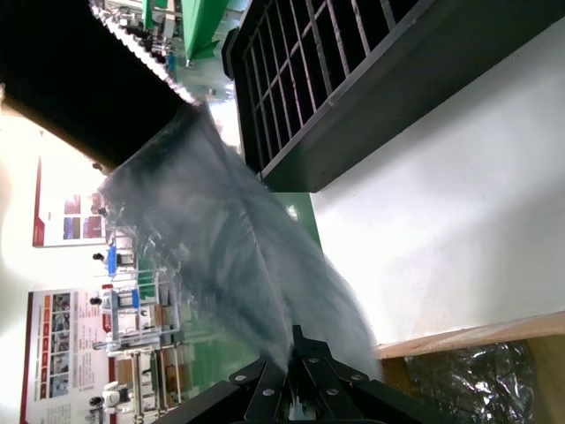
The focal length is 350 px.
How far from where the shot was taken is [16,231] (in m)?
6.264

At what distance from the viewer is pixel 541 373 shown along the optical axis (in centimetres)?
34.0

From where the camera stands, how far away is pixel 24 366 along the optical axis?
5711mm

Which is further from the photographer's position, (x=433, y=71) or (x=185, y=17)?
(x=185, y=17)

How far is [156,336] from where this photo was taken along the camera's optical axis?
607.9cm

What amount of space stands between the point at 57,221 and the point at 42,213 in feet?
0.987

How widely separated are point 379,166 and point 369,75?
21.3 cm

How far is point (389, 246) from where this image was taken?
0.528 metres

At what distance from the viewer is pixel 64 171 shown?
6805mm

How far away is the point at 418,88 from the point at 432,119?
73 mm

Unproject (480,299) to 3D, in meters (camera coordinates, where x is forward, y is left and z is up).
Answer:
(0.399, -0.233, -0.104)

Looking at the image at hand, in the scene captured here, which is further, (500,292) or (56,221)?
(56,221)

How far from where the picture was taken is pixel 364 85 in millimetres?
370

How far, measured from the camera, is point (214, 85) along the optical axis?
4026mm

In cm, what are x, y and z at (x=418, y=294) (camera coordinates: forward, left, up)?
(48.0, -19.2, -11.7)

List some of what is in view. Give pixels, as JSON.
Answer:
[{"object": "crinkled film", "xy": [229, 266]}]

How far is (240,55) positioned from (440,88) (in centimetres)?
43.9

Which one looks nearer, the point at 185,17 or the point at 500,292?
the point at 500,292
